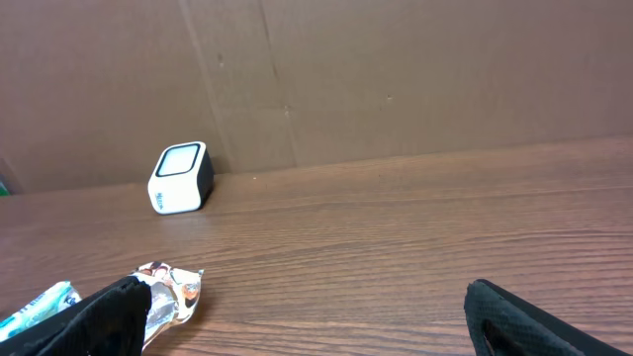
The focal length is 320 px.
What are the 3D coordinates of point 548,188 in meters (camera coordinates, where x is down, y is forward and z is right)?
(0.016, 0.431, 0.318)

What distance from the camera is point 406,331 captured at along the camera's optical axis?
0.919 feet

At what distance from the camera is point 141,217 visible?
1.884ft

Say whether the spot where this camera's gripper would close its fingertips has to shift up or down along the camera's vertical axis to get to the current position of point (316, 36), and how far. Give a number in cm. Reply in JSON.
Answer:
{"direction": "up", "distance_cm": 27.2}

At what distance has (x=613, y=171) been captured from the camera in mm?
440

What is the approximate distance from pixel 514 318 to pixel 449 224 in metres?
0.350

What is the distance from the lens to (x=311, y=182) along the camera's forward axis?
1.890 feet

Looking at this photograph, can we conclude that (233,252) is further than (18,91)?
No

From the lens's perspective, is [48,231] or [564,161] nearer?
[564,161]

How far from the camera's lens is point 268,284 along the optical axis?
14.34 inches

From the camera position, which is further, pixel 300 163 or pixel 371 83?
pixel 300 163

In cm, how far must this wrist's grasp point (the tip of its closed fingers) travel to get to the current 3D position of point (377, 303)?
24.4

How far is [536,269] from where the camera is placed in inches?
12.36

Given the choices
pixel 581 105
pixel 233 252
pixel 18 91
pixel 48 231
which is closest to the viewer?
pixel 233 252

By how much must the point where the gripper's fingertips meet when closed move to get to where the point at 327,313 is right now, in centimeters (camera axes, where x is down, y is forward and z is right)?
(9.9, 21.8, 1.4)

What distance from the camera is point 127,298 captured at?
86 mm

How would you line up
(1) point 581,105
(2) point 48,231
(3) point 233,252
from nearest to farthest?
1. (3) point 233,252
2. (1) point 581,105
3. (2) point 48,231

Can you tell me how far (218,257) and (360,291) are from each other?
0.200 m

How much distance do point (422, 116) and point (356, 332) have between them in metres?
0.405

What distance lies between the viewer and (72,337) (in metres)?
0.066

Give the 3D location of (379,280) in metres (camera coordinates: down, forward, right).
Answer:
(0.110, 0.339, 0.069)

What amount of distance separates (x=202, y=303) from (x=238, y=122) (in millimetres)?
377

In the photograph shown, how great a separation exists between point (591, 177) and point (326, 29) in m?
0.447

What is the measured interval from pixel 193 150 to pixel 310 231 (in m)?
0.293

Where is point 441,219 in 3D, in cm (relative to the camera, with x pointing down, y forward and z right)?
(5.5, 41.3, 16.5)

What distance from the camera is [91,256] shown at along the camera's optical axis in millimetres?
484

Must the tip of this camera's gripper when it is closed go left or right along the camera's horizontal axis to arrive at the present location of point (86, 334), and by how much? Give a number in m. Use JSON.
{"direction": "left", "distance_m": 0.050}
